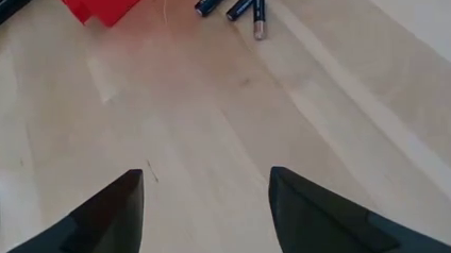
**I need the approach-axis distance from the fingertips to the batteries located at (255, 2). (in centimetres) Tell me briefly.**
22.5 centimetres ahead.

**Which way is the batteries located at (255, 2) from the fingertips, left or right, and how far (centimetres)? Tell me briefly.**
From here, 5.9 centimetres to the right.

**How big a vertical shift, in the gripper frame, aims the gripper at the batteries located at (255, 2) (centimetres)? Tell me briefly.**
That's 5.1 centimetres up, gripper frame.

